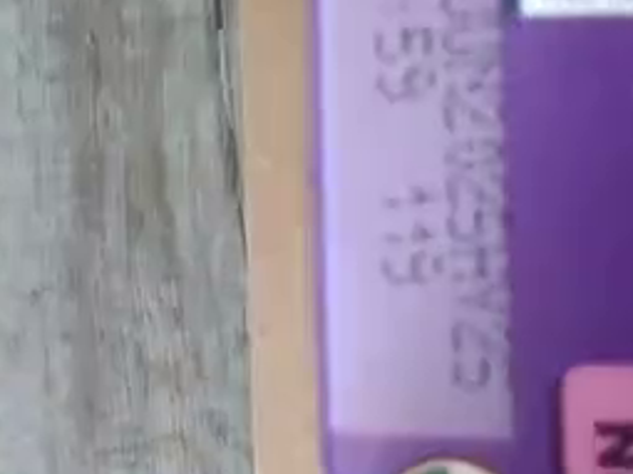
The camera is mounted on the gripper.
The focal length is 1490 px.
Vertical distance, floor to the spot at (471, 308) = 0.275 m
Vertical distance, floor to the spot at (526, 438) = 0.275 m
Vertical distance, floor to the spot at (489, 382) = 0.275 m
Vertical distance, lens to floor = 0.375 m
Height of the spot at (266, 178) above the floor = 0.071 m
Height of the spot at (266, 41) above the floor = 0.072 m
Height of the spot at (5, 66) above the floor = 0.000 m
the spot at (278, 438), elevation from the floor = 0.070 m
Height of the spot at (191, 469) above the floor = 0.000 m
